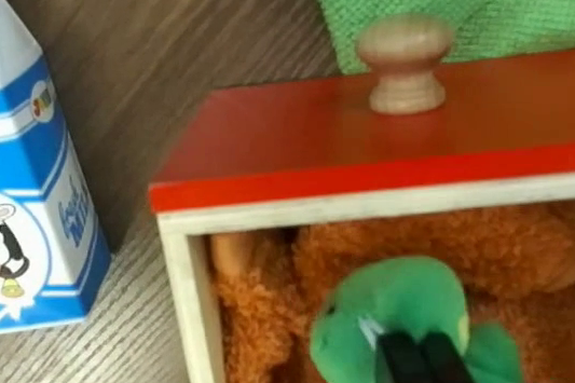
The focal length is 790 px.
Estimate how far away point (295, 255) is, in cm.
19.9
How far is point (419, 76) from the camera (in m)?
0.193
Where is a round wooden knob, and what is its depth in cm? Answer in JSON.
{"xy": [404, 41], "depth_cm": 18.6}
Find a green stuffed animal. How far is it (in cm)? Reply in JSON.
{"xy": [399, 295], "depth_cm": 17.1}
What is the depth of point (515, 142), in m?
0.167
